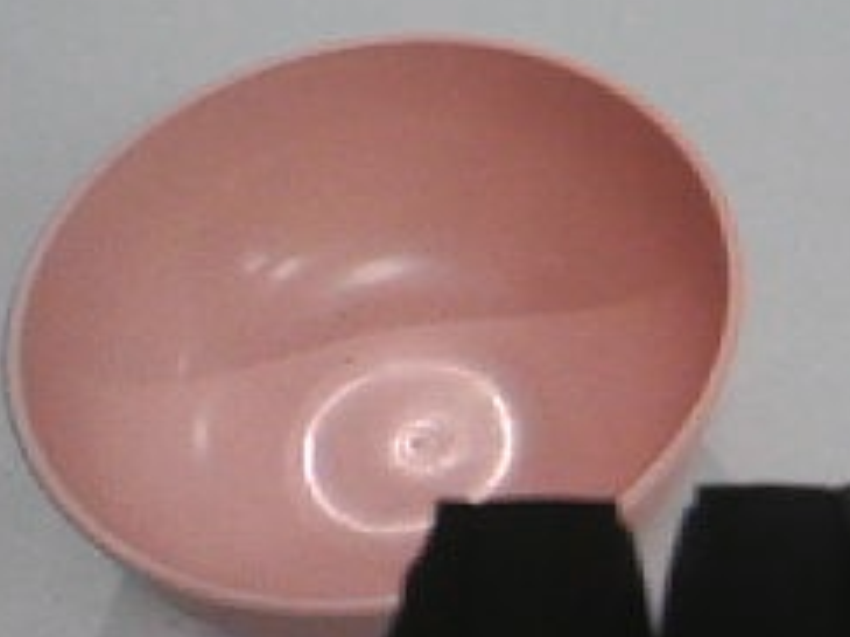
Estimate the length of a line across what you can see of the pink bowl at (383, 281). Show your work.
Actual size ≈ 13.1 cm
Edges: (26, 453), (714, 186)
Size in the image = √((714 − 26)² + (453 − 186)²) = 738 px
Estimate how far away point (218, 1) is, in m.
0.467
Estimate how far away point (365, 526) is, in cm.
34.0
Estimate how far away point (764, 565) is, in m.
0.101
